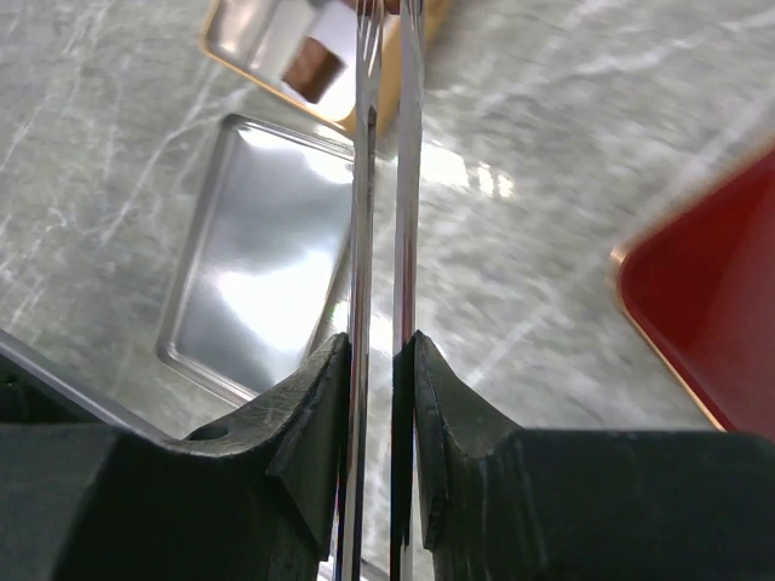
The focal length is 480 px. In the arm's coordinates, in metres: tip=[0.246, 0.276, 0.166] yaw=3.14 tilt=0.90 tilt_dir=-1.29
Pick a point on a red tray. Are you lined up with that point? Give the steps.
Red tray: pixel (695, 281)
Where the gripper would land, going straight down: (472, 312)
Error right in the picture ≈ 0.121 m
Error up in the picture ≈ 0.020 m
Picture right, in the arm's axes = (cos(yaw), sin(yaw)) = (cos(3.14), sin(3.14)) = (-1.000, 0.002)
Picture up, in the arm's axes = (-sin(yaw), cos(yaw)) = (-0.002, -1.000)
Move = error right × picture right + error up × picture up = 0.121 × (-1.000, 0.002) + 0.020 × (-0.002, -1.000) = (-0.121, -0.020) m
New position = tip + move = (0.246, 0.276) + (-0.121, -0.020) = (0.125, 0.256) m
Distance to move = √((-0.121)² + (-0.020)²) = 0.123 m
Lined up (within 0.02 m)? 0.123 ≥ 0.02, so no
